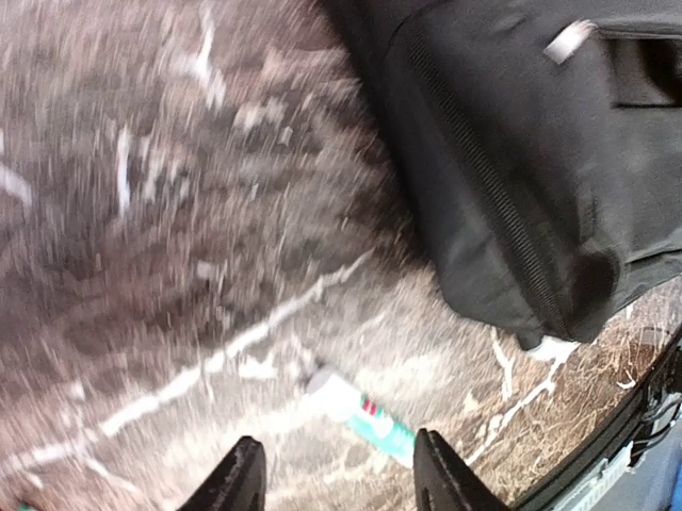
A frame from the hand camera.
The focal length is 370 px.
Weighing the black twill student bag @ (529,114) against the teal label, the one closer to the hand is the teal label.
